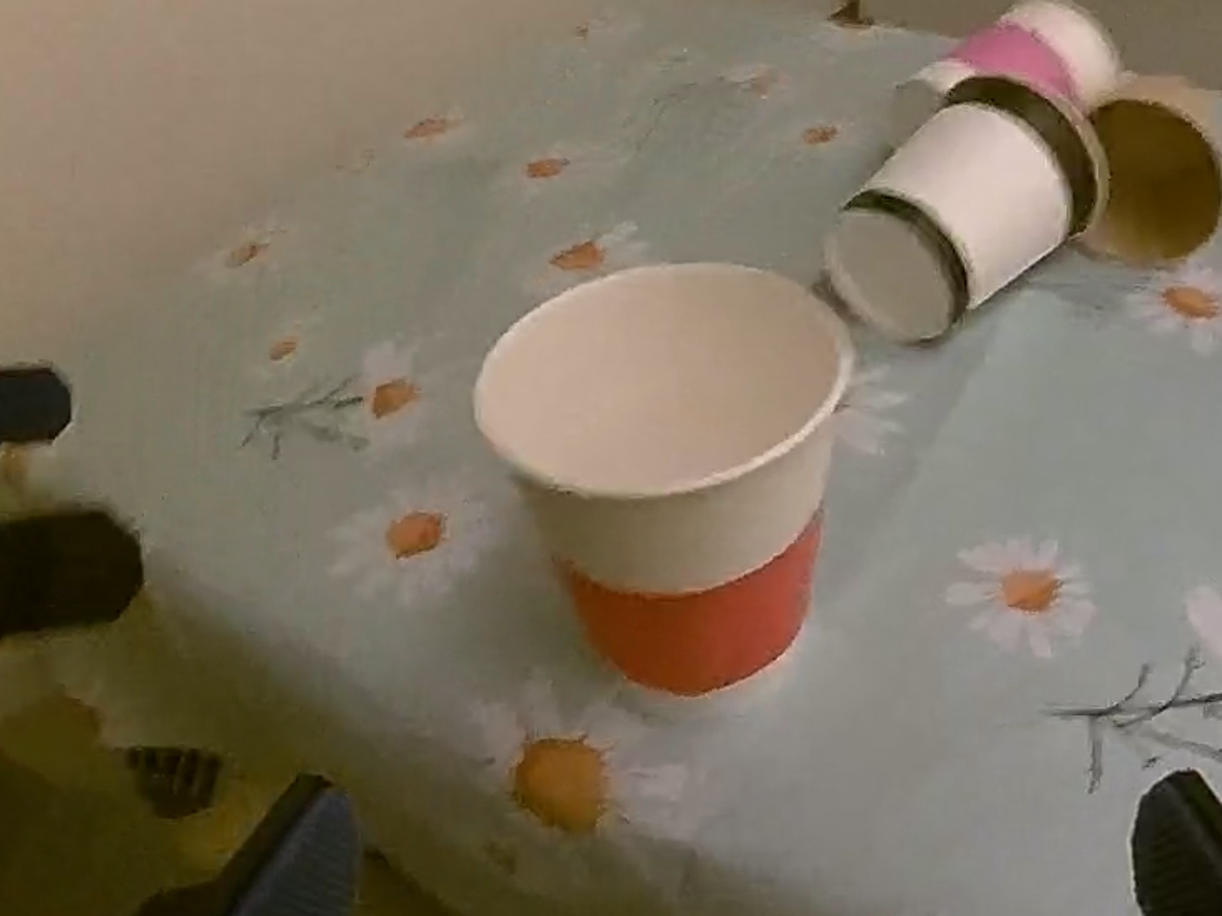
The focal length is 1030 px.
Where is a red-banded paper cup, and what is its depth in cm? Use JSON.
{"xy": [652, 410], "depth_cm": 20.0}
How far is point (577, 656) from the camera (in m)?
0.26
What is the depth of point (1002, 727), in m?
0.24
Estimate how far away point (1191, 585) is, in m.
0.26
